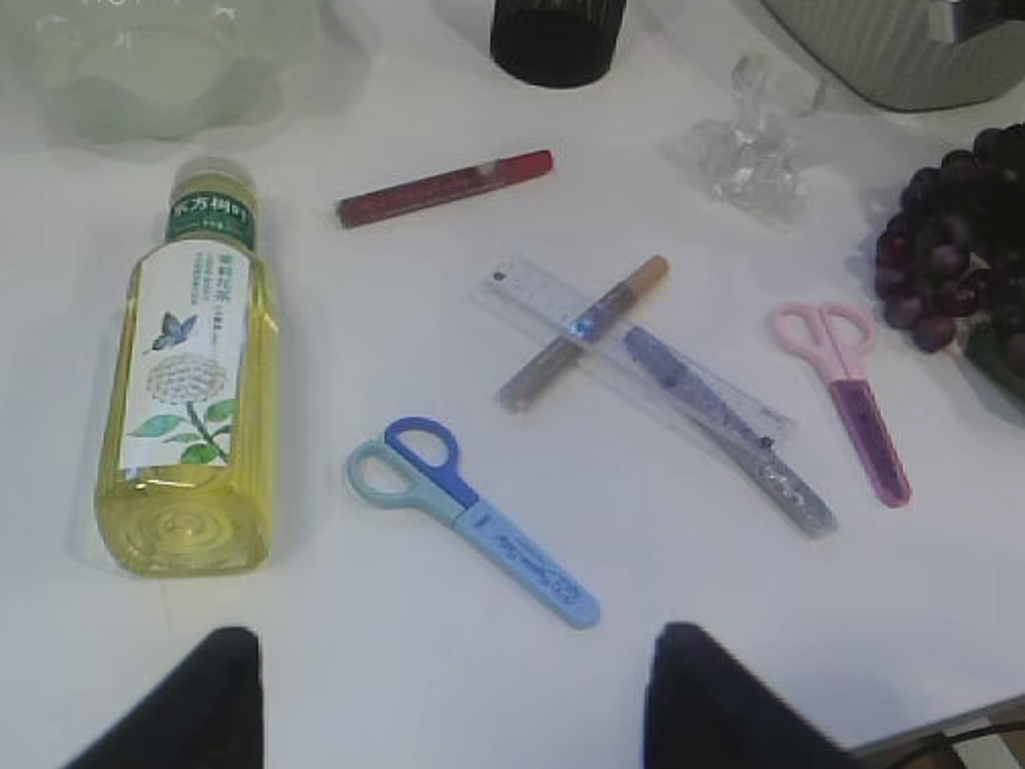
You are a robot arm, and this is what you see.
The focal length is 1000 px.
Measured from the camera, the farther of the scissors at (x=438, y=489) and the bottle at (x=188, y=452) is the scissors.
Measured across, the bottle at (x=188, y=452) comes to 6.6cm.
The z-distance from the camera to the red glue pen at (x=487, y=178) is 55.3cm.
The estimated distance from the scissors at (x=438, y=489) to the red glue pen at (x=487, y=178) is 21.3cm.
